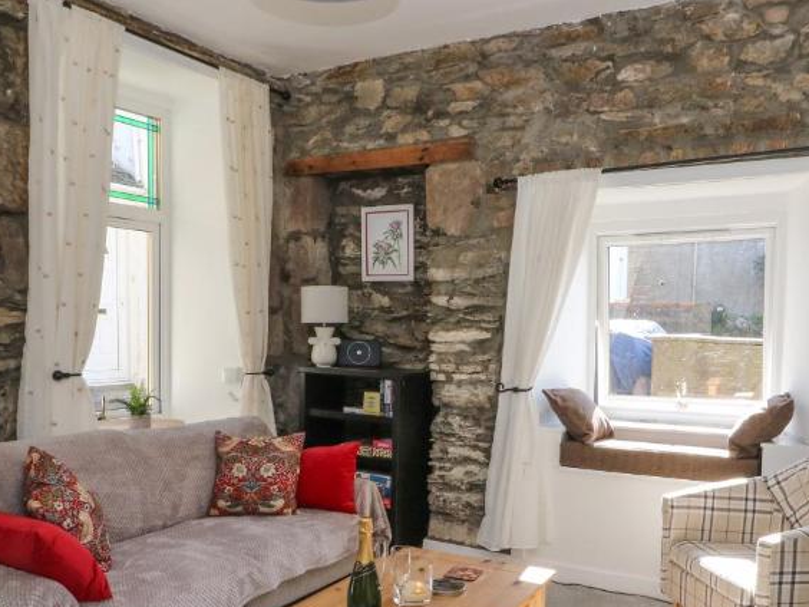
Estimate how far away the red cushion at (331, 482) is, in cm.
373.0
